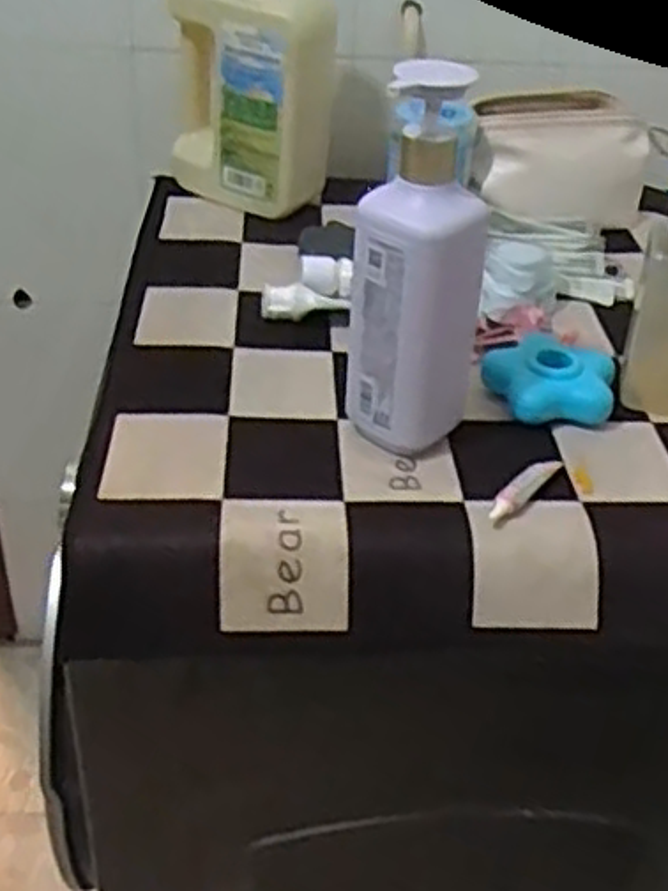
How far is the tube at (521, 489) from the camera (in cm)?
69.3
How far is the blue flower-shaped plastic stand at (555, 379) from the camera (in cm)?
79.6
